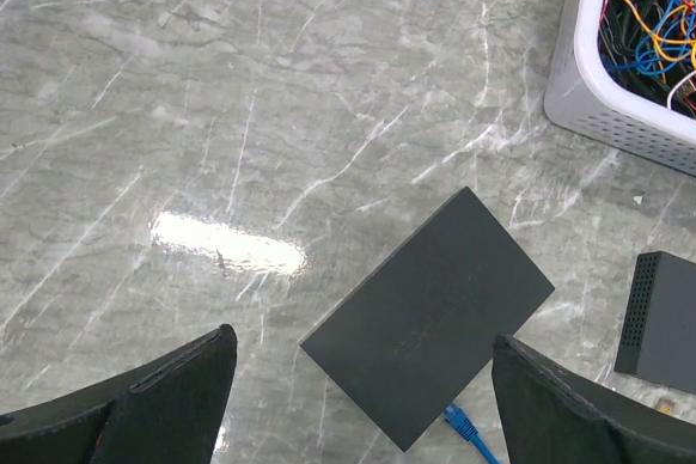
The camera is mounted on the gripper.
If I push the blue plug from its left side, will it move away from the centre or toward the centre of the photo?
away from the centre

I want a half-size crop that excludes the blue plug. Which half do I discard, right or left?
right

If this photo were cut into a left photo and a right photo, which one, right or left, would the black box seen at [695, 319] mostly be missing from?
left

